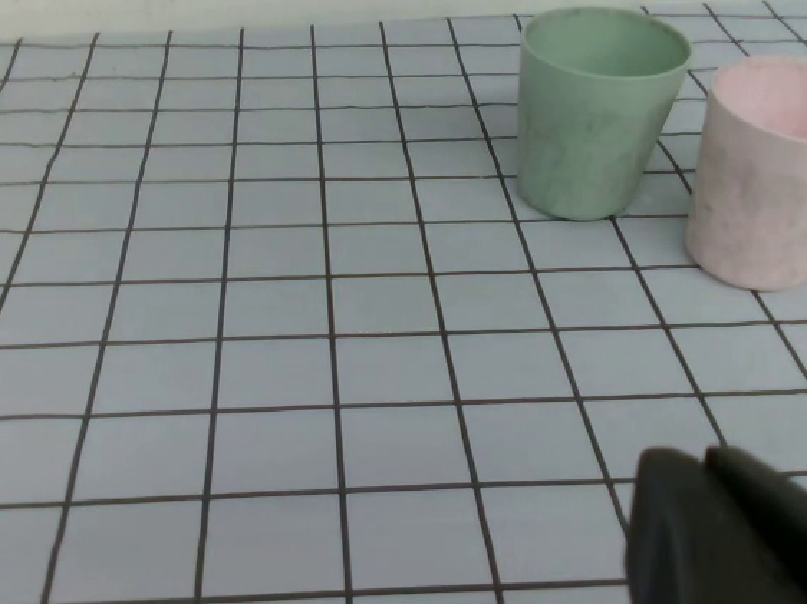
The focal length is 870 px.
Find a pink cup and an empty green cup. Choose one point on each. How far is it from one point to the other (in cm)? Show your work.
Pink cup: at (763, 175), depth ~ 33.8 cm
Empty green cup: at (598, 108), depth ~ 35.8 cm
Difference across the image ~ 6.5 cm
Depth difference = 35.8 - 33.8 = 2.0 cm
Total distance = sqrt(difference across the image**2 + depth difference**2) = sqrt(6.5**2 + 2.0**2) = 6.8 cm
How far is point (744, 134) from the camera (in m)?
0.335
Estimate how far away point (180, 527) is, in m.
0.275
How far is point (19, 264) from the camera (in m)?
0.366
